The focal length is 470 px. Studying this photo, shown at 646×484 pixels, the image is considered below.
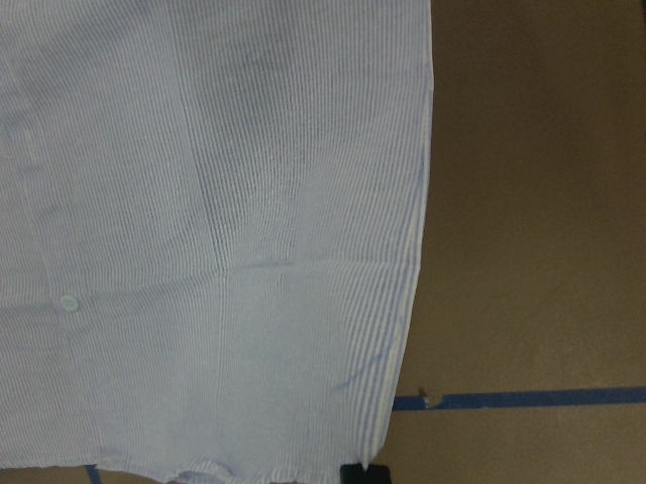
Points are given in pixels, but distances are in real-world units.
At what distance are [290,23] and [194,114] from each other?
73 millimetres

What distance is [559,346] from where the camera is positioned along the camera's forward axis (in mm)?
258

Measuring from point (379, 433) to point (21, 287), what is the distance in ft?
0.890

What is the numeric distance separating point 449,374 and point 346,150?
0.473 feet

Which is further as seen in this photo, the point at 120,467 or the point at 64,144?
the point at 120,467

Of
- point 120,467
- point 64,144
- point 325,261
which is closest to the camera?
point 325,261

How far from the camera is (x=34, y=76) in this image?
28.2 cm

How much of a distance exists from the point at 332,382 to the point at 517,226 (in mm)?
130

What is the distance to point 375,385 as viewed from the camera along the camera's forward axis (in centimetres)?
18.7

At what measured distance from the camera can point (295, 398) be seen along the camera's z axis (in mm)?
221

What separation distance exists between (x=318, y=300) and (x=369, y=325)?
3.6 centimetres

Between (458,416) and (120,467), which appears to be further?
(120,467)

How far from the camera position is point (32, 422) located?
0.331m

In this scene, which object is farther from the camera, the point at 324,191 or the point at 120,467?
the point at 120,467

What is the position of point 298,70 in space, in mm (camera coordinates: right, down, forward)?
(-14, -91, 249)

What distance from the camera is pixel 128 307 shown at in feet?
0.974

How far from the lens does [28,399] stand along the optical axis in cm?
33.0

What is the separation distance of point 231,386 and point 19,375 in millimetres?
175

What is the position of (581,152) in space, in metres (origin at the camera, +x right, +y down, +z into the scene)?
(0.129, -0.044, 0.234)

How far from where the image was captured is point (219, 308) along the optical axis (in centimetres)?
27.8

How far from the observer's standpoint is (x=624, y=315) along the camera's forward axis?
0.811 ft

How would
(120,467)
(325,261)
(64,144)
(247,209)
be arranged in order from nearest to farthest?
(325,261) < (247,209) < (64,144) < (120,467)

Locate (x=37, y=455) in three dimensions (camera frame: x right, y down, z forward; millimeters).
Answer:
(-206, 155, 334)
